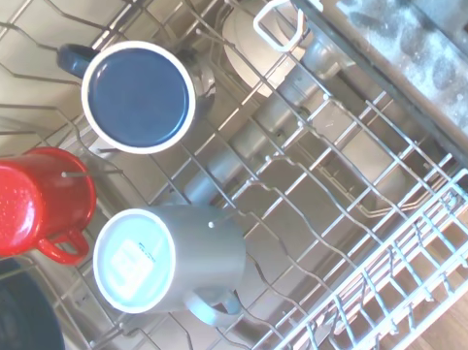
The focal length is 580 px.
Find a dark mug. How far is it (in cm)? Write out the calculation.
Position in the image: (137, 99)
Edge pixels: (82, 97), (214, 97)
Apparent size = 214 - 82 = 132 px
Real size ≈ 10.1 cm
Distance = focal length × real size / apparent size = 580 × 10.1 / 132 = 44.4 cm
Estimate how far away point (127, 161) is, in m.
0.565
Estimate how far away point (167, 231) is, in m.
0.429
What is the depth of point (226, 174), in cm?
53.4
